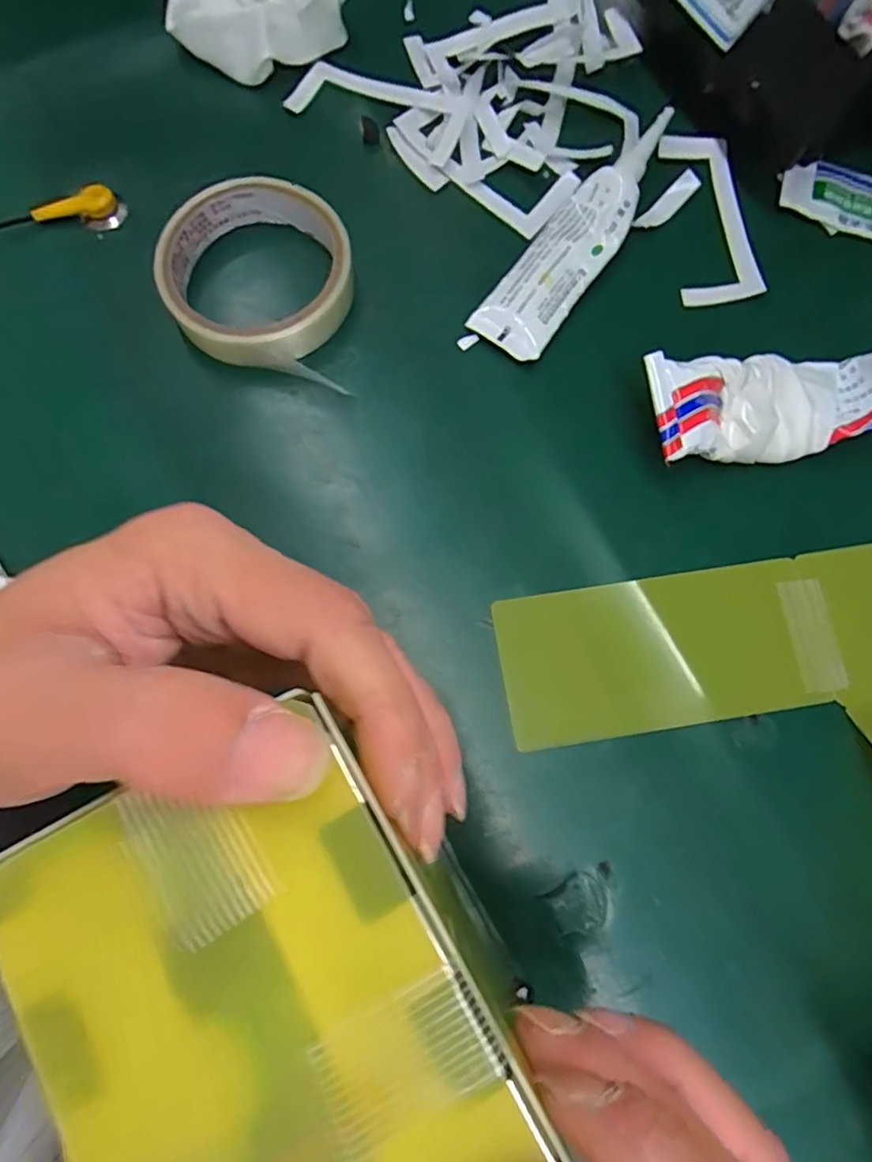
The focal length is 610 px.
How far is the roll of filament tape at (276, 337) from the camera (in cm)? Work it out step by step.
Edges: (254, 176), (254, 368)
True span ~ 9.5 cm
Span in pixels = 368 - 176 = 192 px
Distance from the camera = focal length * true span / span in pixels = 610 * 9.5 / 192 = 30.2 cm
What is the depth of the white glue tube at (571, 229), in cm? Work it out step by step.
Edges: (674, 111), (486, 340)
True span ~ 15.1 cm
Span in pixels = sqrt((674 - 486)**2 + (340 - 111)**2) = 296 px
Distance from the camera = focal length * true span / span in pixels = 610 * 15.1 / 296 = 31.1 cm
